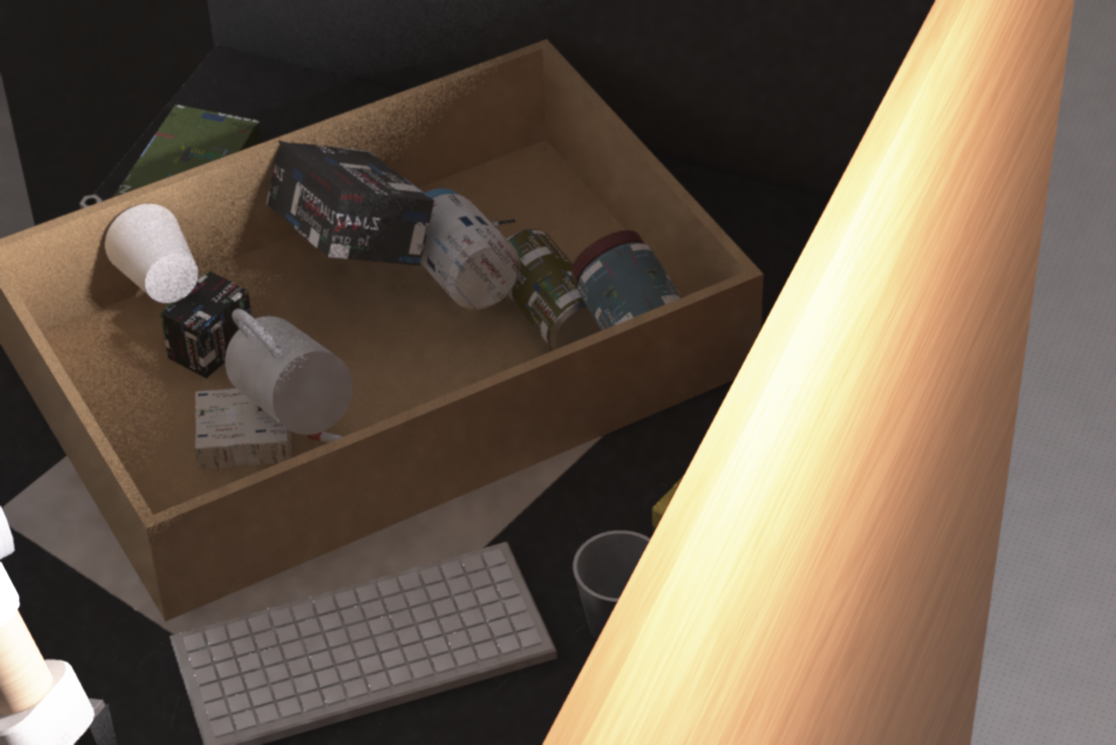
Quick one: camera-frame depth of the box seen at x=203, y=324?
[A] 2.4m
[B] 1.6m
[A]
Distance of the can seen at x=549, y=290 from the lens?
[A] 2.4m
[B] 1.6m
[A]
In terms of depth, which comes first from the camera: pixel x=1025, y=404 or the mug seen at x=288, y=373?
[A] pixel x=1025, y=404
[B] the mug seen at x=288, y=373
[B]
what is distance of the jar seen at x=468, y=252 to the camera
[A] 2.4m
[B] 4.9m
[A]
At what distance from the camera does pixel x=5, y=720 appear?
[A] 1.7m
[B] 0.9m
[A]
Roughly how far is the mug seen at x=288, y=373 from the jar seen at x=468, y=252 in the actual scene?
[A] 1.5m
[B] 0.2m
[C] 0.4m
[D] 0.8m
[B]
